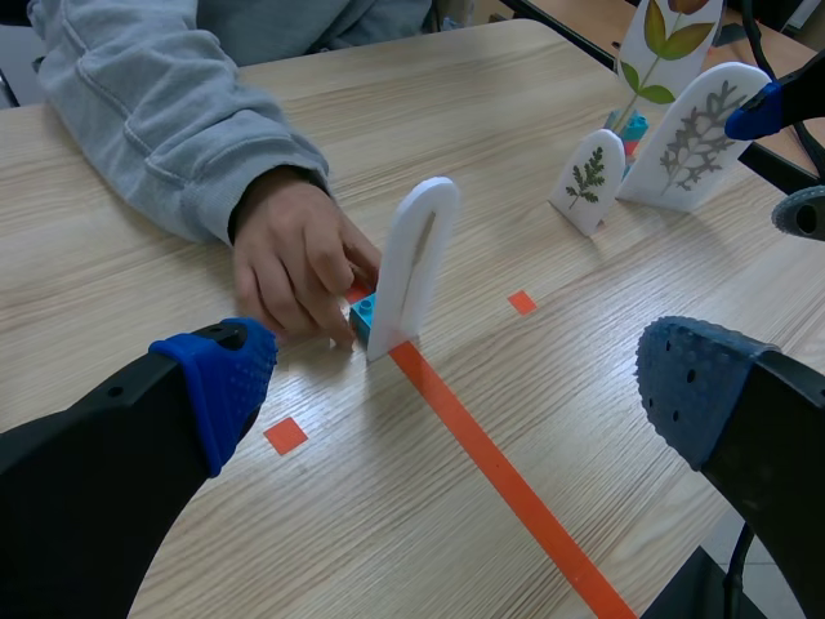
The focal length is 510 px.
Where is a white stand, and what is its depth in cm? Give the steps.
Location: (585, 187)
Edge pixels: (566, 166), (615, 192)
Size in pixels = sqrt((615 - 566)^2 + (192 - 166)^2) = 55 px
Actual size ≈ 5.3 cm
Distance from the camera = focal length * actual size / size in pixels = 510 * 5.3 / 55 = 49.1 cm
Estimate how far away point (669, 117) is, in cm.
45.1
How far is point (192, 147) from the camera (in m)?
0.352
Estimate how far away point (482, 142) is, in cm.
54.7
